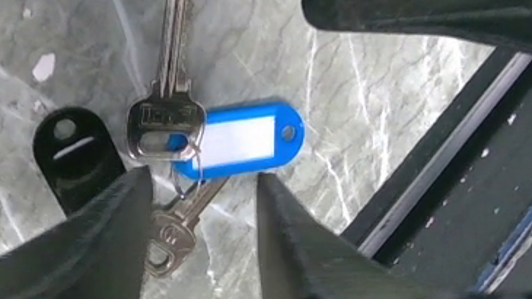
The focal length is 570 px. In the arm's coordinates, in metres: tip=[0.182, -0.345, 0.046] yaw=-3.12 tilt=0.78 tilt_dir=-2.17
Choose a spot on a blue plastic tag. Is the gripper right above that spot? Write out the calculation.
Blue plastic tag: pixel (261, 136)
Going straight down, the gripper lands at: (155, 148)
Gap right in the image ≈ 0.037 m
Gap up in the image ≈ -0.002 m
Image right, in the arm's axes = (cos(yaw), sin(yaw)) = (cos(-3.12), sin(-3.12)) = (-1.000, -0.022)
Image up, in the arm's axes = (-sin(yaw), cos(yaw)) = (0.022, -1.000)
Move = gap right × image right + gap up × image up = 0.037 × (-1.000, -0.022) + (-0.002) × (0.022, -1.000) = (-0.037, 0.001) m
Goal = tip + move = (0.182, -0.345) + (-0.037, 0.001) = (0.145, -0.344) m
Length of the move = √((-0.037)² + 0.001²) = 0.037 m
Lined up (within 0.02 m)? 0.037 ≥ 0.02, so no
